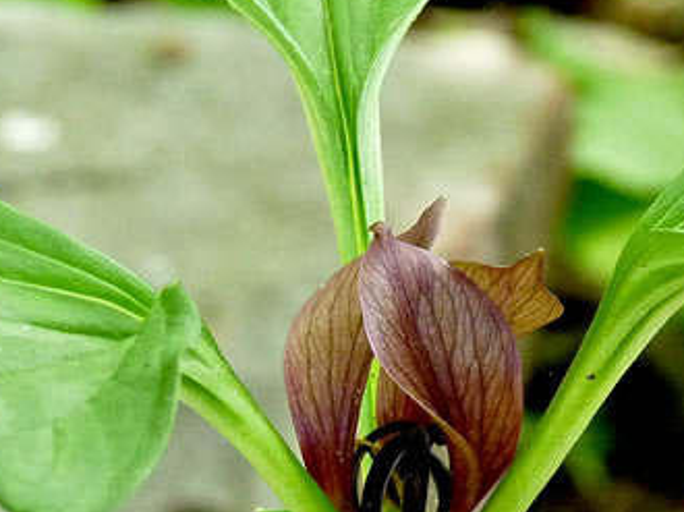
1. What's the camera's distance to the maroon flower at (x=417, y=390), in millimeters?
Approx. 194 mm.
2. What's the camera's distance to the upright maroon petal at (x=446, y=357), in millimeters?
Approx. 194 mm.
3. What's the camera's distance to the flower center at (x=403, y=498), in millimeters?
Approx. 199 mm.
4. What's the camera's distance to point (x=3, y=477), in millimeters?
Approx. 164 mm.
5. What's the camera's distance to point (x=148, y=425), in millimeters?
Approx. 168 mm.
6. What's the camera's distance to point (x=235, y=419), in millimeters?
Approx. 192 mm.
